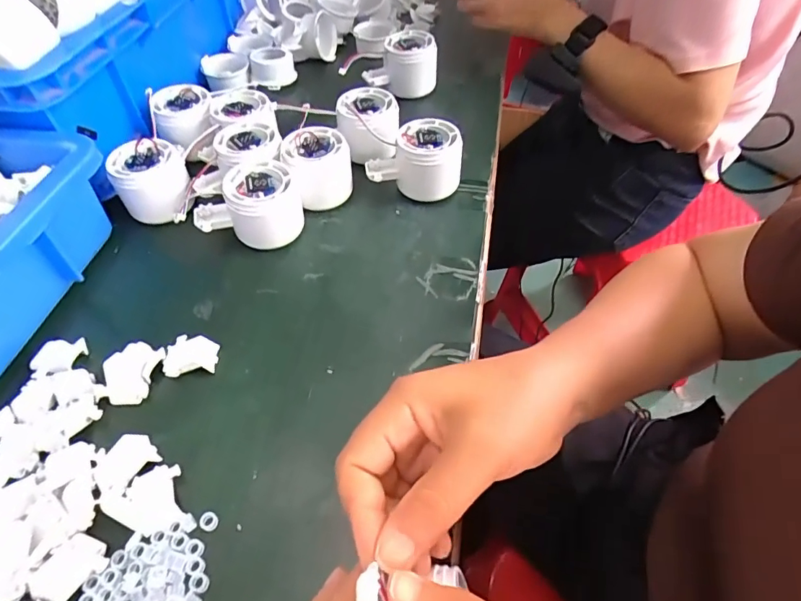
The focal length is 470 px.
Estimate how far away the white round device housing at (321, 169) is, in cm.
41.3
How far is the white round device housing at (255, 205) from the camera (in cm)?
38.3
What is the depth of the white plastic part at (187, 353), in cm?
32.4
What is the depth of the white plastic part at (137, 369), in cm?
31.4
